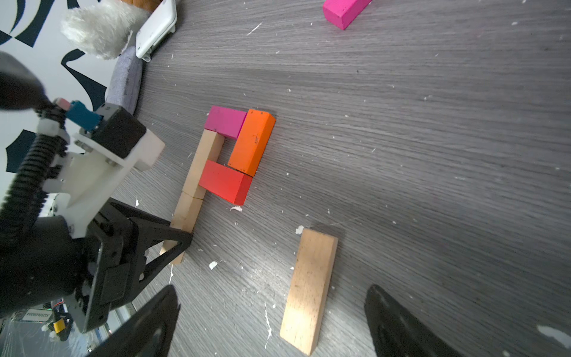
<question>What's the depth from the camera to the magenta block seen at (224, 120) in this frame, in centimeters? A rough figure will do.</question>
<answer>23 centimeters.</answer>
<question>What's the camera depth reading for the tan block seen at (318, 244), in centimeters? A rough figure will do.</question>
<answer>14 centimeters.</answer>
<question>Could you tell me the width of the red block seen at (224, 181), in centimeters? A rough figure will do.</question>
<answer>3 centimeters.</answer>
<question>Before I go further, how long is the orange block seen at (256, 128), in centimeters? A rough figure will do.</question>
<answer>6 centimeters.</answer>
